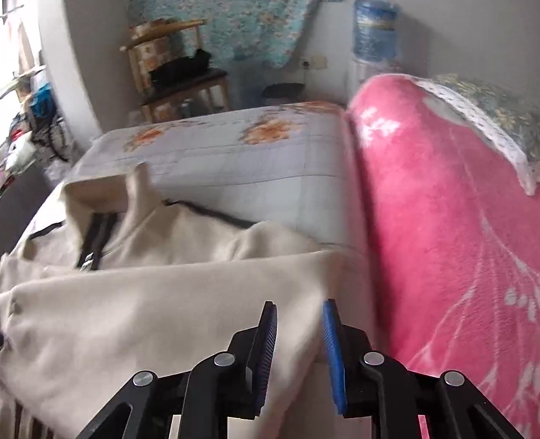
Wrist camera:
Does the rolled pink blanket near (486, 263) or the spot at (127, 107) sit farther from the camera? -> spot at (127, 107)
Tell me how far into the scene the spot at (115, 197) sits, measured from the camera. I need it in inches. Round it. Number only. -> 12
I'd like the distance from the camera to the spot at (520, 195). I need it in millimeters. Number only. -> 206
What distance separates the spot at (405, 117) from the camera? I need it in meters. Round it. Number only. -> 0.31
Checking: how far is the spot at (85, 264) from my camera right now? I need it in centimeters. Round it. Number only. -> 26
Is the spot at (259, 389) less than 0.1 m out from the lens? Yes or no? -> Yes.
